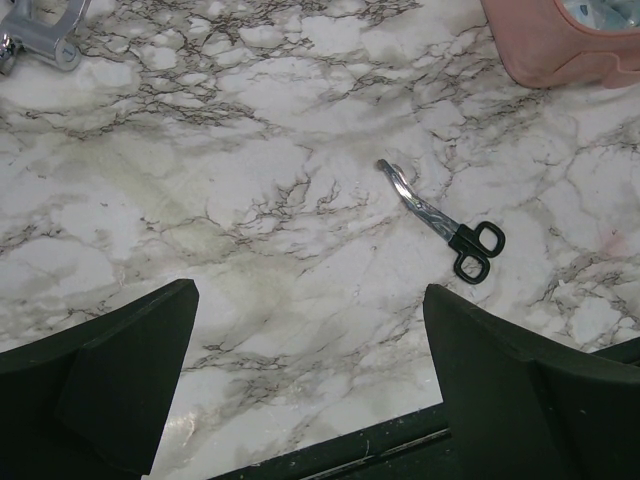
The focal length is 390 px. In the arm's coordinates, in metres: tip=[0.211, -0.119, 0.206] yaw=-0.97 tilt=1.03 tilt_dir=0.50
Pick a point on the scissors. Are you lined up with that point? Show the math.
Scissors: at (463, 239)
Where the gripper would land if lowered vertically: (281, 299)
Offset right in the image ≈ 0.170 m
Offset up in the image ≈ 0.055 m
Image right, in the arm's axes = (cos(yaw), sin(yaw)) = (cos(-0.97), sin(-0.97)) = (0.565, -0.825)
Image up, in the arm's axes = (-sin(yaw), cos(yaw)) = (0.825, 0.565)
Move = offset right × image right + offset up × image up = 0.170 × (0.565, -0.825) + 0.055 × (0.825, 0.565) = (0.141, -0.109) m
New position = tip + move = (0.211, -0.119) + (0.141, -0.109) = (0.352, -0.228) m
Length of the move = √(0.141² + (-0.109)²) = 0.178 m
Lined up (within 0.02 m)? 0.178 ≥ 0.02, so no
